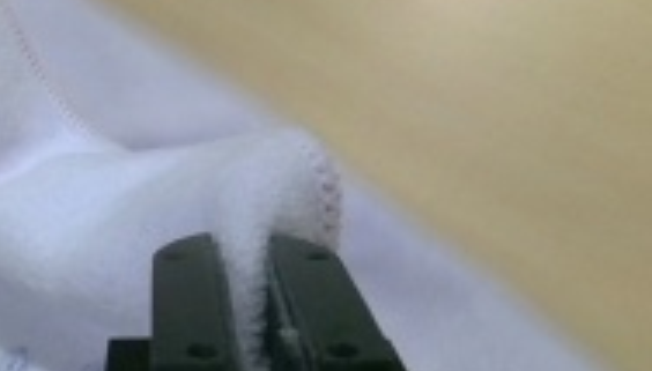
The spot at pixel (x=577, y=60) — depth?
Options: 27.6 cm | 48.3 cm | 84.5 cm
27.6 cm
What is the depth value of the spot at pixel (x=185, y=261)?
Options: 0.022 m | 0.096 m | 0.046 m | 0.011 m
0.096 m
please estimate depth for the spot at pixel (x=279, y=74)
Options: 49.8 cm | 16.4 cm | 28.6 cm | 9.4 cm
28.6 cm
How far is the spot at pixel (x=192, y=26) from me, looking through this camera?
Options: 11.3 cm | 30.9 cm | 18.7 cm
30.9 cm
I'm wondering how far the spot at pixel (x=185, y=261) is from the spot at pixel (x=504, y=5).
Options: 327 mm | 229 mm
229 mm
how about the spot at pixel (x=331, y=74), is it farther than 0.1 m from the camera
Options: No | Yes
Yes
